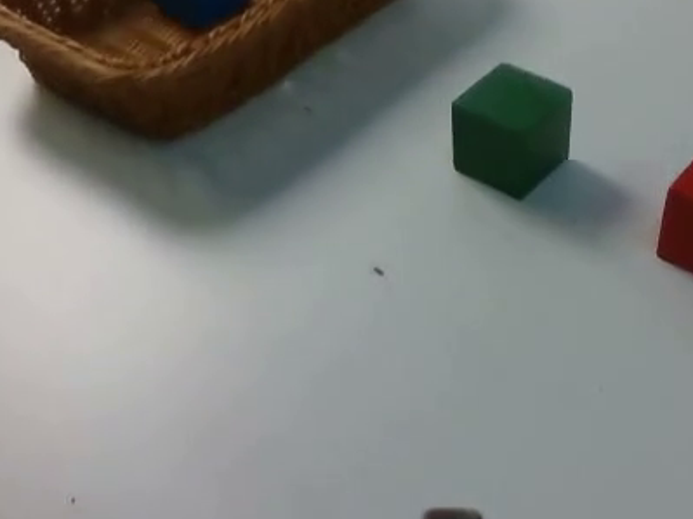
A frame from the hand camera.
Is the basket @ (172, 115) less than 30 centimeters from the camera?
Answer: no
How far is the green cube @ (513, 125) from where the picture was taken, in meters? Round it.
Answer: 0.58 meters
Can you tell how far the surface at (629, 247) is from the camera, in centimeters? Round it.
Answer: 57 centimeters
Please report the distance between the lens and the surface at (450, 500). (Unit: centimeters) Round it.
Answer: 47 centimeters
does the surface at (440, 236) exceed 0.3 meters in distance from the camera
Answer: yes
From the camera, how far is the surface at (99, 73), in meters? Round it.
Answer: 0.61 meters
